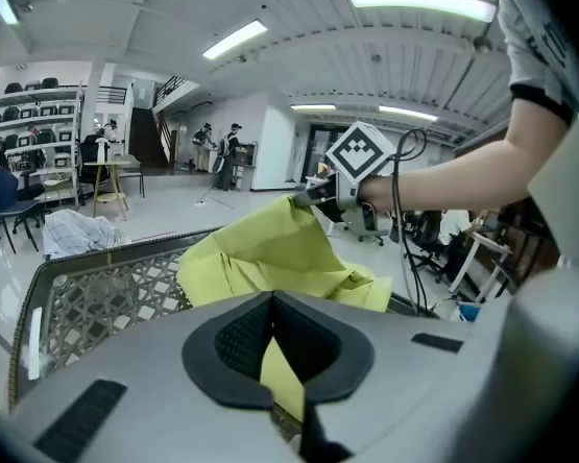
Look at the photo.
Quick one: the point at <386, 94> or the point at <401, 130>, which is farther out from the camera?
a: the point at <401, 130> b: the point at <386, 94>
a
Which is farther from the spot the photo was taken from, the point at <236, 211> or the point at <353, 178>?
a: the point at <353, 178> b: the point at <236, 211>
b
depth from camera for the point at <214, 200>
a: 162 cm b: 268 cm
b
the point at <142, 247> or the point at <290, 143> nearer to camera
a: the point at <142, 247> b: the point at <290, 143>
a
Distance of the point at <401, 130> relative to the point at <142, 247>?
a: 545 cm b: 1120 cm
a
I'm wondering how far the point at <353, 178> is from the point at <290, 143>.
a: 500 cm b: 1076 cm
a
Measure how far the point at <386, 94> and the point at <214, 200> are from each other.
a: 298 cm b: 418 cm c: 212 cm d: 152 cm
b
